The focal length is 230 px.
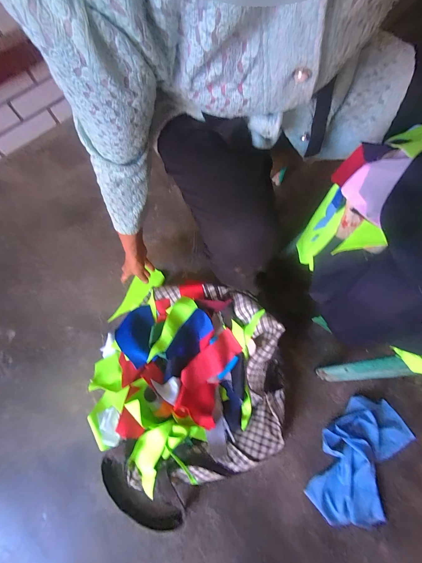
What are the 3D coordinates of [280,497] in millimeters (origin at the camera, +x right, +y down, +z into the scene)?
(160, 499, 527)

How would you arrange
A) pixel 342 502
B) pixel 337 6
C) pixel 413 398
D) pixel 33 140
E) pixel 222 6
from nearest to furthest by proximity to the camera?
pixel 222 6 < pixel 337 6 < pixel 342 502 < pixel 413 398 < pixel 33 140

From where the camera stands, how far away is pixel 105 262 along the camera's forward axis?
0.76 meters

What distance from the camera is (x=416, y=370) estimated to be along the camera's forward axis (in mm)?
282

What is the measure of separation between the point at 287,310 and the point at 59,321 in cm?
68.5

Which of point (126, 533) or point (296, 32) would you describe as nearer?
point (296, 32)

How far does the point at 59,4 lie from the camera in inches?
5.86

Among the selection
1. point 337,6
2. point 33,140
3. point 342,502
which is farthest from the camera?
point 33,140

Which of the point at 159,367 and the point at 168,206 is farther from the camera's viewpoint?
the point at 168,206

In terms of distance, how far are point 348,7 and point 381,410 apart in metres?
0.71

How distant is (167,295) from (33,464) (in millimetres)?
529

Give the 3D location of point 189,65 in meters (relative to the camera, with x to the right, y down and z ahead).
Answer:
(-0.021, -0.203, 0.217)

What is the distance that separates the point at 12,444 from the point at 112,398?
0.26 m

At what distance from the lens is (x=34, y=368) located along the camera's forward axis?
652mm

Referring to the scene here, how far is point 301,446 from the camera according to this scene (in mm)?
553

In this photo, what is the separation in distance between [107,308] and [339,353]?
2.246 feet

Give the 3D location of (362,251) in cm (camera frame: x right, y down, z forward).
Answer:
(16.9, -3.4, 25.6)

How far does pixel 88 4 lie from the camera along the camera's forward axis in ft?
0.51

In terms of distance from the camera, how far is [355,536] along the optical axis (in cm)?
49.4

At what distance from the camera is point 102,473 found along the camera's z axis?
0.54 metres

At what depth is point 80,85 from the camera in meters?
0.20

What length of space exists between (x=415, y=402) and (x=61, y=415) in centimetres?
90.3

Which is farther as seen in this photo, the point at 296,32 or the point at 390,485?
the point at 390,485
